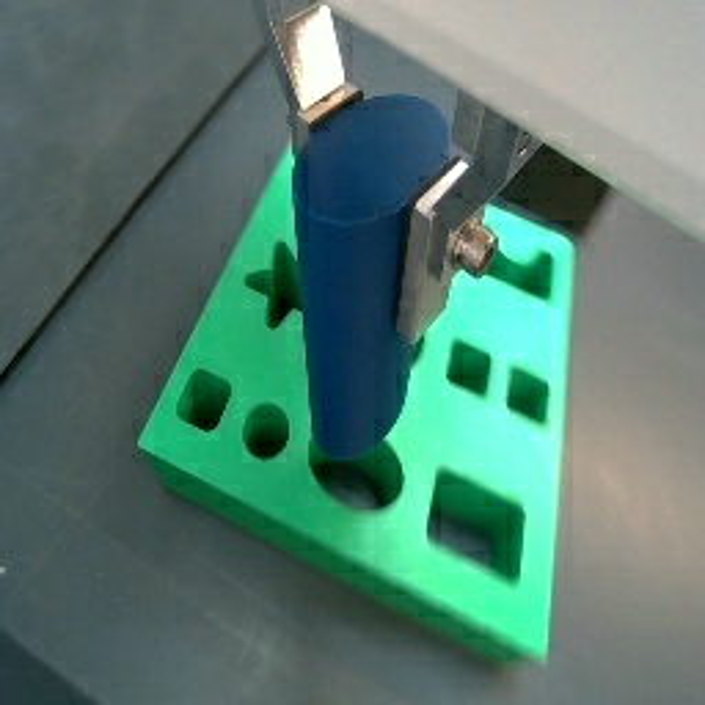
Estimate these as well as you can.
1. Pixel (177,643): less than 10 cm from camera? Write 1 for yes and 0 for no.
0
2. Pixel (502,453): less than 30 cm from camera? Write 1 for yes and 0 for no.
1
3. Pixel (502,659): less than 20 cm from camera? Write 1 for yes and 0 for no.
0
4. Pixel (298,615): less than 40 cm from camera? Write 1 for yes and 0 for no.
1
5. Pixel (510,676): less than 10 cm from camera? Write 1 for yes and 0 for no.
0
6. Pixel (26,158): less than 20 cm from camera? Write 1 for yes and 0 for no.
0
